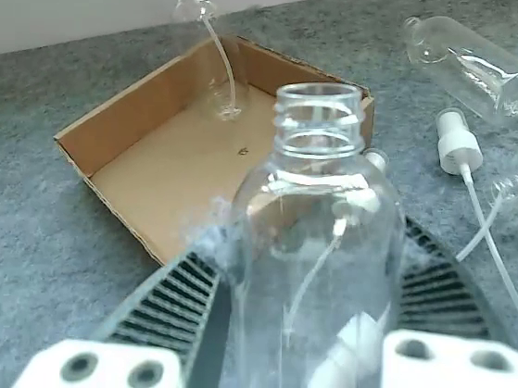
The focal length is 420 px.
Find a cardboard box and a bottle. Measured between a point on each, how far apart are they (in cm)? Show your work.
Cardboard box: at (157, 160), depth ≈ 30.5 cm
Bottle: at (221, 75), depth ≈ 29.6 cm
Difference in the image plane ≈ 7.7 cm
Depth difference = 30.5 - 29.6 = 0.9 cm
Total distance = √(difference in the image plane² + depth difference²) = √(7.7² + 0.9²) = 7.8 cm
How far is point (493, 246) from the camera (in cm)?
21.3
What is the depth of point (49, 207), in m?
0.295
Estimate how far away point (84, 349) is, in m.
0.078
